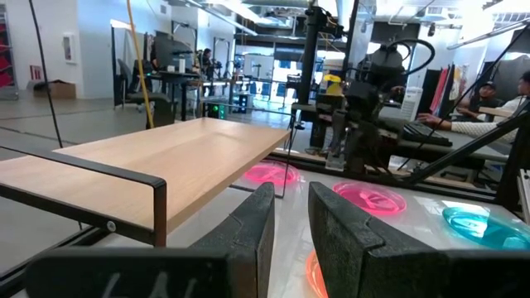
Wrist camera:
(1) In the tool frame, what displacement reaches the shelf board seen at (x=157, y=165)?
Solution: Left 5.0 inches, down 2.2 inches and forward 6.6 inches.
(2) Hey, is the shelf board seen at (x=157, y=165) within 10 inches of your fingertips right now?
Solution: Yes.
